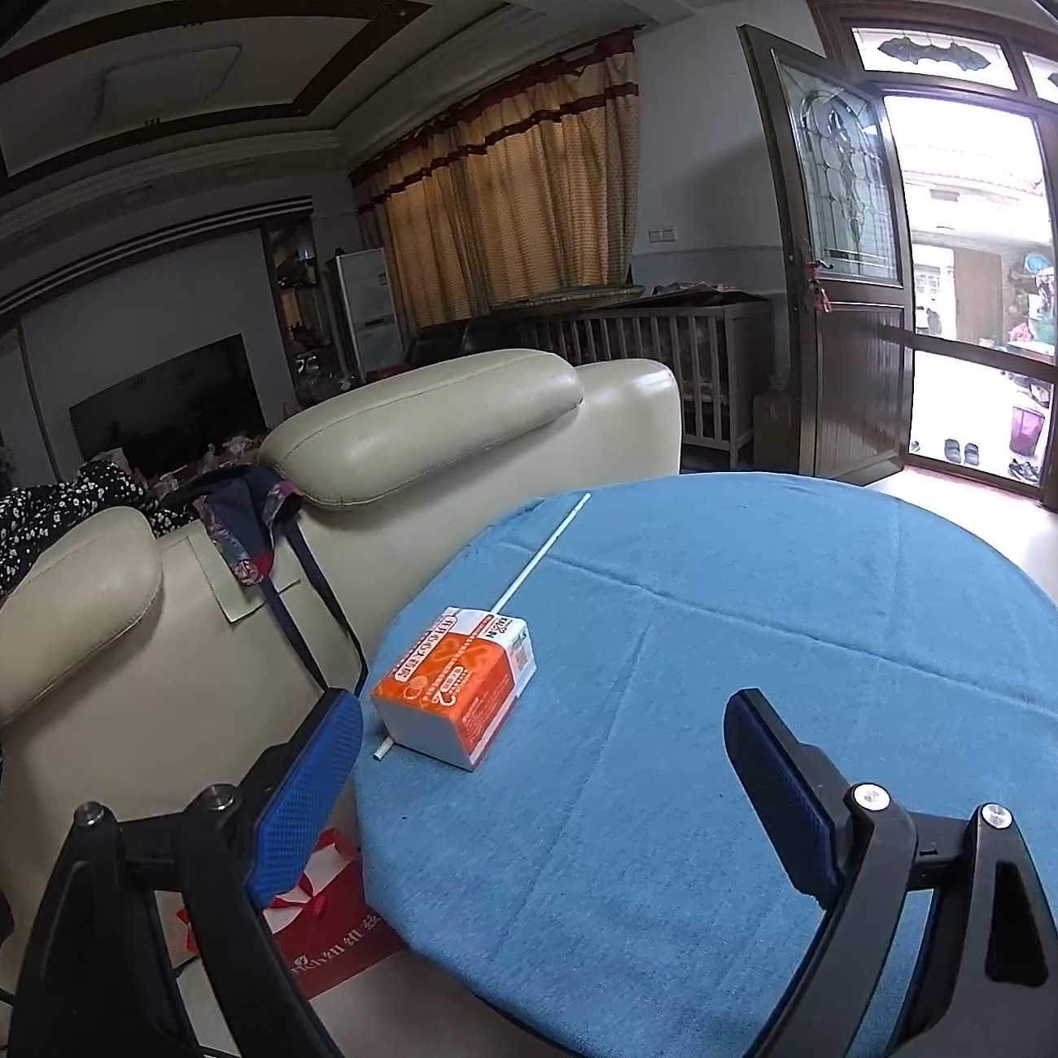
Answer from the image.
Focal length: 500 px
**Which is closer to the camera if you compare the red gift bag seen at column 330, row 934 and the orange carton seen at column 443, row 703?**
The orange carton, I think.

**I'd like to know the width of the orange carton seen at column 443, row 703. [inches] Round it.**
Maybe 4 inches.

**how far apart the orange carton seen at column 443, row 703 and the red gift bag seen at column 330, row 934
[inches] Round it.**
About 22 inches.

